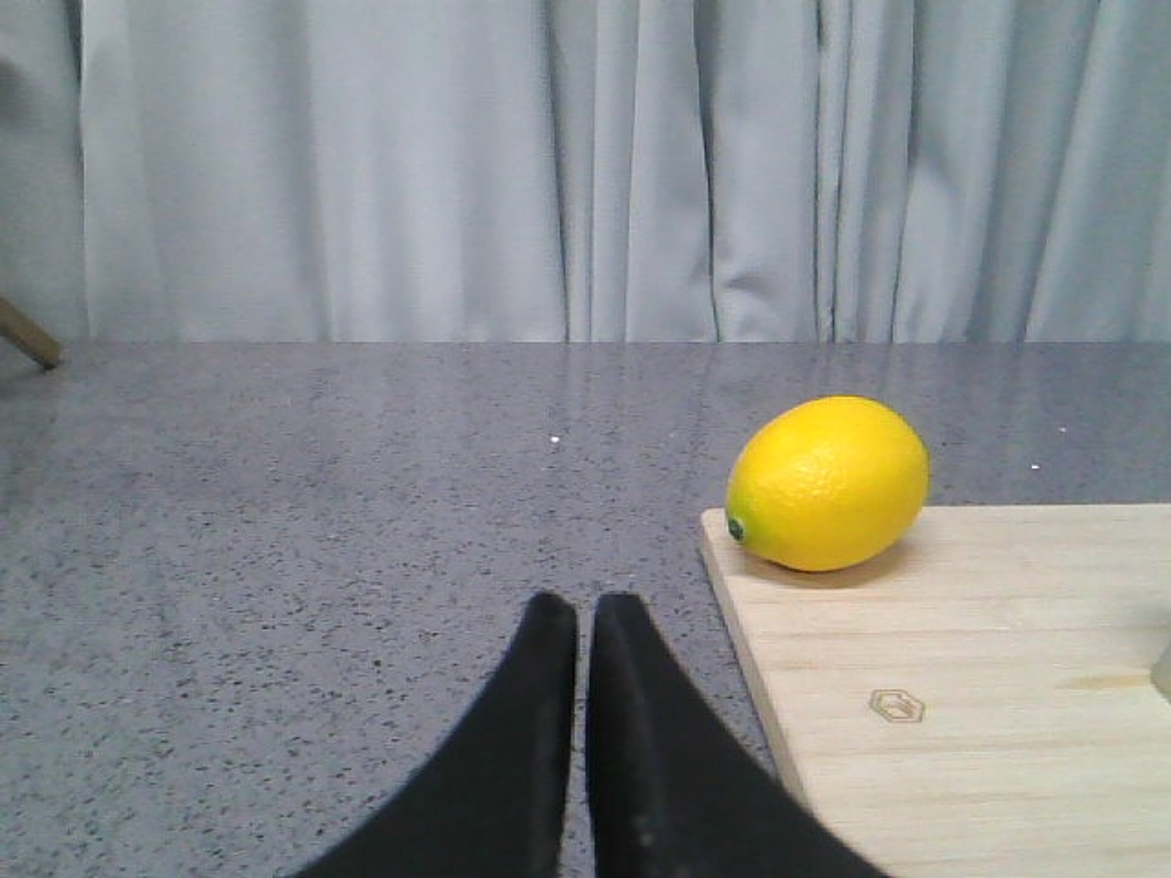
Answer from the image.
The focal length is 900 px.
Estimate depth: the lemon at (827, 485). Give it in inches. Roughly 13.4 inches
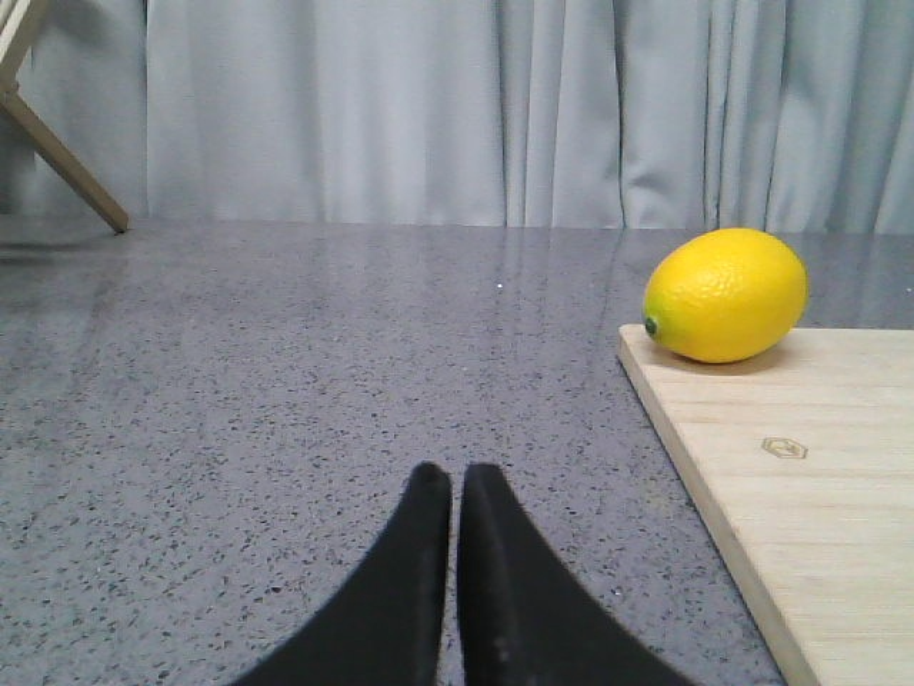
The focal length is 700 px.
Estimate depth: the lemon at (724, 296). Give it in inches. Roughly 13.3 inches
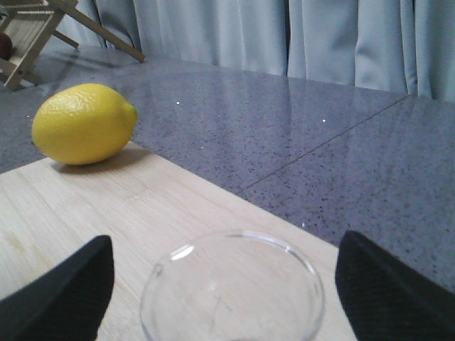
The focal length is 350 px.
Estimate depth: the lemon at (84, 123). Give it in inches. Roughly 10.7 inches
